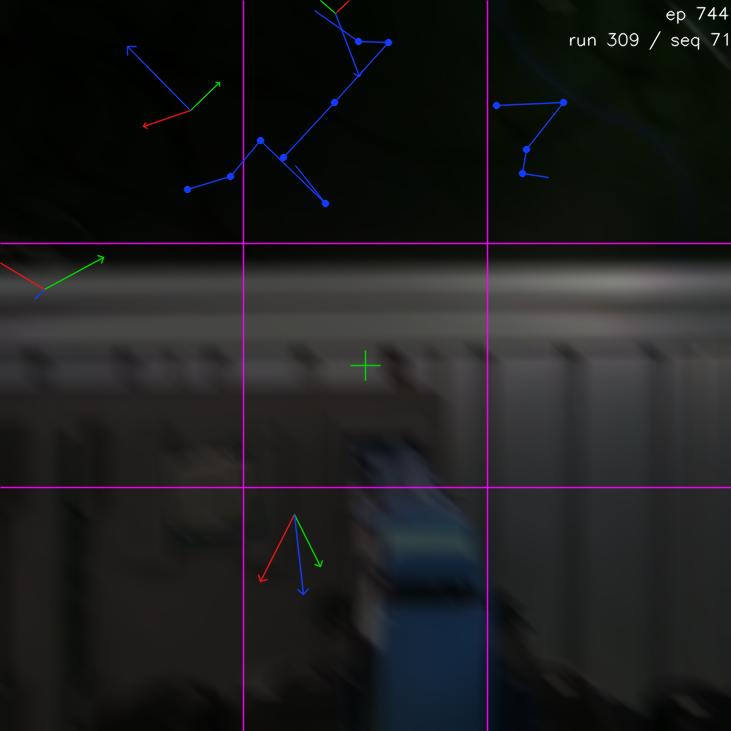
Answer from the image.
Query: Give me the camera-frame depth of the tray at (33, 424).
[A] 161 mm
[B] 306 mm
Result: [B] 306 mm
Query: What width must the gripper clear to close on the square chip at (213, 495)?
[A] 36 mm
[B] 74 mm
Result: [A] 36 mm
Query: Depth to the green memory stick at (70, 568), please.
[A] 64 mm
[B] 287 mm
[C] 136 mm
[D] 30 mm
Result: [B] 287 mm
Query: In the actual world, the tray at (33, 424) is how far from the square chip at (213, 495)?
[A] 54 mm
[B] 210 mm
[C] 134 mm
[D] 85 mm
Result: [D] 85 mm
